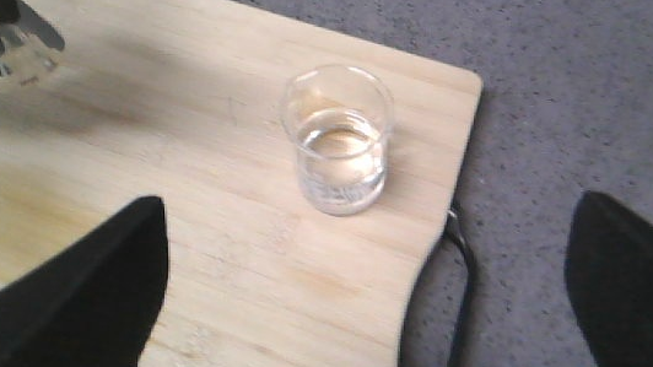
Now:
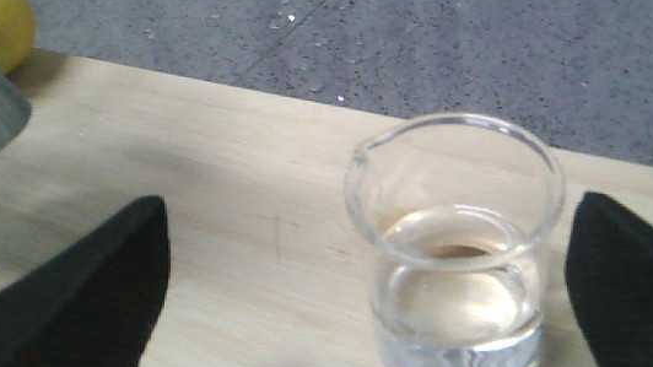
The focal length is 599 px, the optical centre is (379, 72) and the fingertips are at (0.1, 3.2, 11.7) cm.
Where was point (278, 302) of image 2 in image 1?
[237, 153]
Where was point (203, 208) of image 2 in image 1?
[177, 89]
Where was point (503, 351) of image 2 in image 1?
[363, 185]
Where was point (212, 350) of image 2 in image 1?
[202, 181]
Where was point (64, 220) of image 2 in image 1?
[78, 95]
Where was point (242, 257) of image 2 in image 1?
[211, 124]
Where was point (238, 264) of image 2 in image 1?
[209, 129]
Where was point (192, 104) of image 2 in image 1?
[151, 1]
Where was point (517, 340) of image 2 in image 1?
[370, 179]
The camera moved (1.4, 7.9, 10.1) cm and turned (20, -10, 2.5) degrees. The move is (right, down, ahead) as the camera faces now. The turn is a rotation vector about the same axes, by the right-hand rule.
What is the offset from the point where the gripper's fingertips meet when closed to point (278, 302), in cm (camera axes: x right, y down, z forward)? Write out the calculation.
Same point in image 1: (237, 153)
Lens distortion: small
Without the rotation = (237, 153) rotated by (-20, 10, -2.5) degrees = (344, 386)
Parallax in y = 386 - 302 = 84 px
Pixels from centre = 386 - 72 = 314 px
Depth = (focal length * move down - pixels from centre * move ahead) / parallax = (599 * 7.9 - 314 * 10.1) / 84 = (4732.1 - 3171.4) / 84 = 1560.7 / 84 = 18.6 cm
Right of the camera = (x - centre x) * depth / focal length = (278 - 379) * 18.6 / 599 = -3.1 cm
Down from the camera = (y - centre y) * depth / focal length = (302 - 72) * 18.6 / 599 = 7.1 cm
From the fingertips = (right, down, depth) - fingertips = (-3.1, 7.1, 18.6) - (0.1, 3.2, 11.7) = (-3.2, 3.9, 6.9) cm
Between the fingers? no
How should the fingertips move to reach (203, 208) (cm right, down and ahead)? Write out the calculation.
Same point in image 1: (177, 89)
Lens distortion: small
Without the rotation = (177, 89) rotated by (-20, 10, -2.5) degrees = (284, 311)
Parallax in y = 311 - 208 = 103 px
Pixels from centre = 311 - 72 = 239 px
Depth = (focal length * move down - pixels from centre * move ahead) / parallax = (599 * 7.9 - 239 * 10.1) / 103 = (4732.1 - 2413.9) / 103 = 2318.2 / 103 = 22.5 cm
Right of the camera = (x - centre x) * depth / focal length = (203 - 379) * 22.5 / 599 = -6.6 cm
Down from the camera = (y - centre y) * depth / focal length = (208 - 72) * 22.5 / 599 = 5.1 cm
From the fingertips = (right, down, depth) - fingertips = (-6.6, 5.1, 22.5) - (0.1, 3.2, 11.7) = (-6.7, 1.9, 10.8) cm
Between the fingers? no
